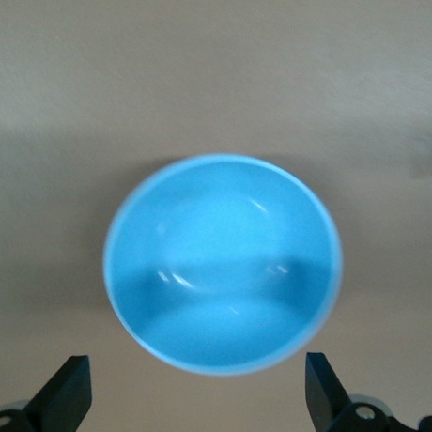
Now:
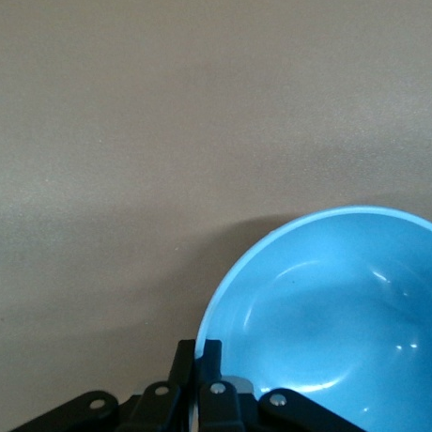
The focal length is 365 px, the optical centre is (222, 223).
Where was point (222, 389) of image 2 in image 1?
on the gripper
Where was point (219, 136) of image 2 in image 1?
[161, 50]
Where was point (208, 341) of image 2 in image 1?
on the gripper
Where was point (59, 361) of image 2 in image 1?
[8, 220]
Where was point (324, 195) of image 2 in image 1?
[241, 116]
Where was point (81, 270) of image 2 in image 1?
[32, 147]
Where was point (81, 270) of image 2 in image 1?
[32, 148]
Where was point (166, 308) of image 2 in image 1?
[101, 190]
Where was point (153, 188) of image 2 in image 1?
[100, 86]
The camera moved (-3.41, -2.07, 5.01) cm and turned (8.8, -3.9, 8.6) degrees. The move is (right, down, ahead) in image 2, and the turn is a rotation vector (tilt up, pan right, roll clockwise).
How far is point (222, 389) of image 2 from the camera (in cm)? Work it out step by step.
Match in image 1: it moves with the camera, so can't triangulate
Depth by eye: about 11.7 cm
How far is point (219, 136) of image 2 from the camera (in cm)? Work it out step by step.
Match in image 1: (161, 50)
Lens distortion: small
Without the rotation = (161, 50) rotated by (-8.8, 3.9, -8.6) degrees = (169, 124)
Disparity in x = 169 - 219 = -50 px
Pixels from centre = 169 - 222 = -53 px
Depth = (focal length * move right - pixels from centre * move ahead) / disparity = (365 * (-3.41) - (-53) * 5.01) / (-50) = (-1244.65 - (-265.53)) / (-50) = -979.12 / (-50) = 19.6 cm
